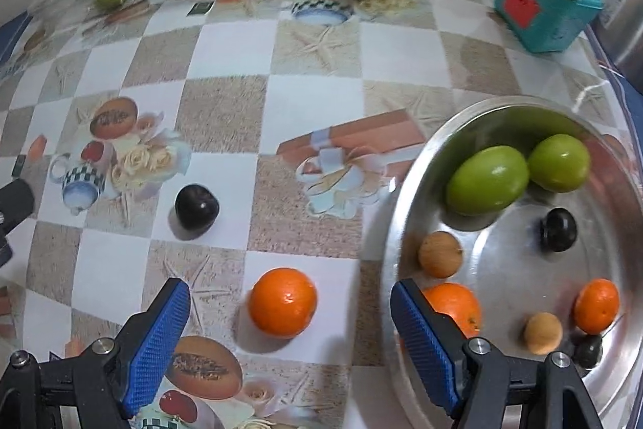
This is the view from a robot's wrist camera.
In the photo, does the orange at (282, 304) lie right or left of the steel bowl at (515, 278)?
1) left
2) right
1)
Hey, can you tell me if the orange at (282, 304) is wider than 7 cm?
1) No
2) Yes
1)
